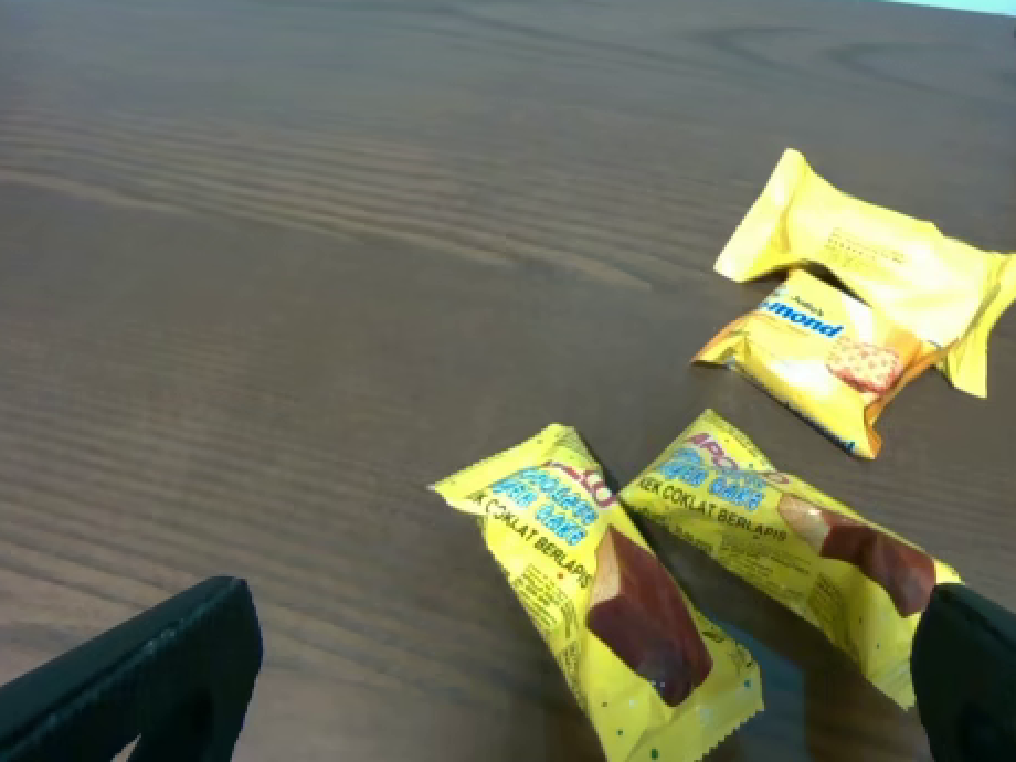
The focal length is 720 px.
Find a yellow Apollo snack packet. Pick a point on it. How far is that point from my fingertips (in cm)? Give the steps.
Where the fingertips would meet: pixel (574, 619), depth ≈ 9.5 cm
Yellow Apollo snack packet: pixel (937, 283), depth ≈ 27.9 cm
Ahead = object depth − fingertip depth = 27.9 − 9.5 = 18.4 cm
Right of the fingertips ≈ 14.0 cm
Down from the fingertips ≈ -6.5 cm
Total distance = √(ahead² + right² + down²) = √(18.4² + 14.0² + (-6.5)²) = 24.0 cm
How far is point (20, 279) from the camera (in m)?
0.307
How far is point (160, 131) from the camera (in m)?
0.385
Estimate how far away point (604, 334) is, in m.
0.296
